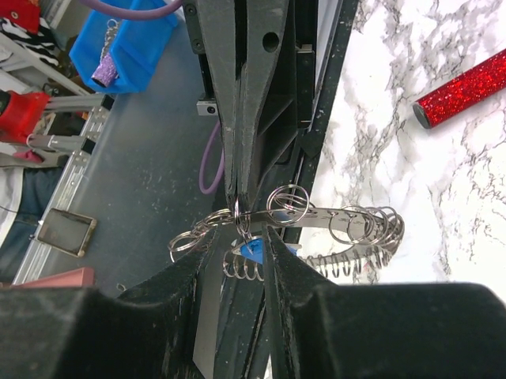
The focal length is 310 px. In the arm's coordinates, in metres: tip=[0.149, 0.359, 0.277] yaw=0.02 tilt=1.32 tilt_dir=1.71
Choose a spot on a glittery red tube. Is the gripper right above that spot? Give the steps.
Glittery red tube: at (480, 82)
Going straight down, the gripper lands at: (249, 235)
Gap right in the picture ~ 0.186 m
Gap up in the picture ~ 0.208 m
Picture right, in the arm's axes = (cos(yaw), sin(yaw)) = (cos(0.02), sin(0.02)) = (1.000, 0.020)
Picture up, in the arm's axes = (-sin(yaw), cos(yaw)) = (-0.020, 1.000)
Move = gap right * picture right + gap up * picture up = 0.186 * (1.000, 0.020) + 0.208 * (-0.020, 1.000) = (0.182, 0.212) m
New position = tip + move = (0.149, 0.359) + (0.182, 0.212) = (0.331, 0.571) m
Length of the move = sqrt(0.182**2 + 0.212**2) = 0.279 m
Lined up (within 0.02 m)? 0.279 >= 0.02, so no
